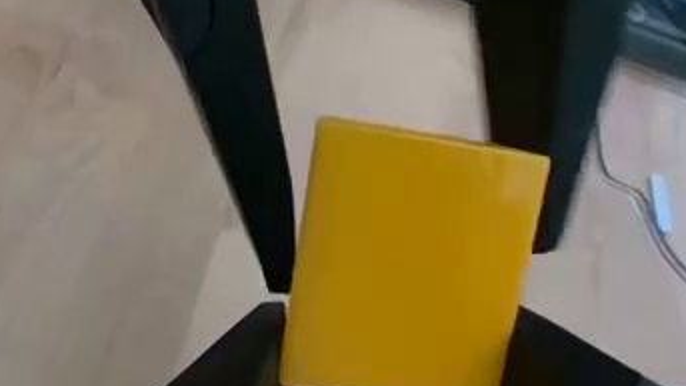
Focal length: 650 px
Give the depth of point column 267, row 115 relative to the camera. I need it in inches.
The camera is 3.6 inches from point column 267, row 115.
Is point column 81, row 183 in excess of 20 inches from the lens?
no
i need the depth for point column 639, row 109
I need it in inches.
Roughly 16.3 inches from the viewpoint.
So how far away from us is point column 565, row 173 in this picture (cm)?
About 10.4 centimetres from the camera.
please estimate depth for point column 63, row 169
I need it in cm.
Looks like 27.1 centimetres.
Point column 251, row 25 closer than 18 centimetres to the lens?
yes
